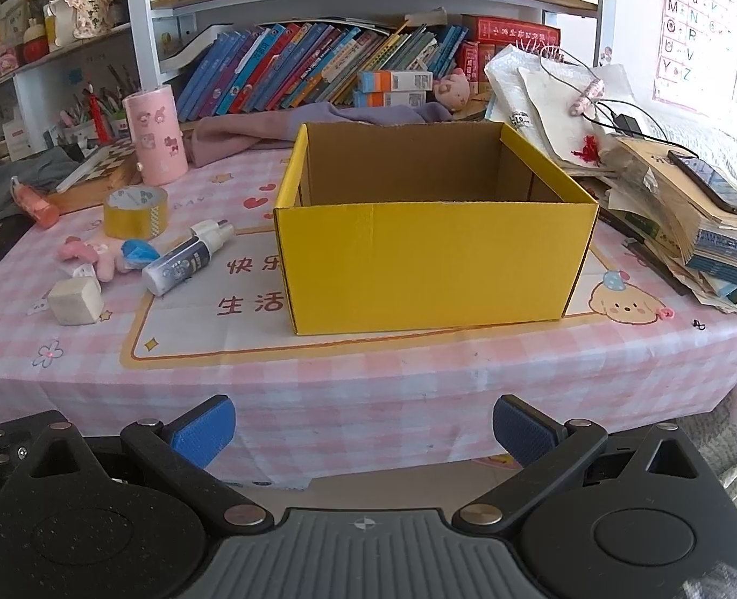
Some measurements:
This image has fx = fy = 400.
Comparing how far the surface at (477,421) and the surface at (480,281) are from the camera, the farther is the surface at (477,421).
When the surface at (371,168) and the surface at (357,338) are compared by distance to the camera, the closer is the surface at (357,338).
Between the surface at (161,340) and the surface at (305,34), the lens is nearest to the surface at (161,340).
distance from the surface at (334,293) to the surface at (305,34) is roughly 25 inches
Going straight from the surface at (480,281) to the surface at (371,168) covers 8 inches.
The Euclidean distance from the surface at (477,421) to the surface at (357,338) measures 5 inches.
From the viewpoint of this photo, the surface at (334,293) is 12 inches away.
